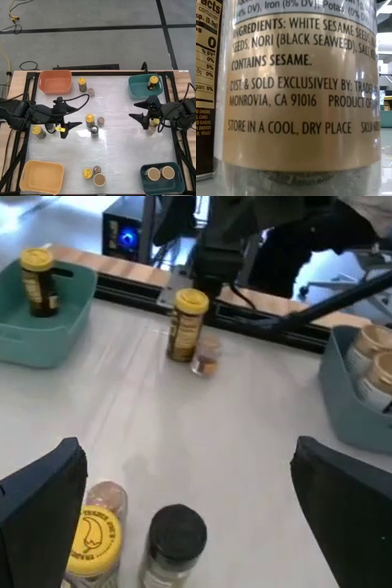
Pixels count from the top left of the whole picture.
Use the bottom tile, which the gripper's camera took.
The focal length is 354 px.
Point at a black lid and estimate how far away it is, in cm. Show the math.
Location: (177, 529)
Opposite edges: (170, 565), (185, 505)
Size in the image = √((185 - 170)² + (565 - 505)²) = 62 px
Actual size ≈ 4.8 cm
Distance from the camera = focal length × actual size / size in the image = 354 × 4.8 / 62 = 27.4 cm
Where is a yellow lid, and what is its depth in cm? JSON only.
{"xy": [96, 534], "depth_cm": 25.4}
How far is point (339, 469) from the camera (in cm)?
8.1
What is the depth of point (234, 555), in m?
0.366
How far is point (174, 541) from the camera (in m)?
0.264
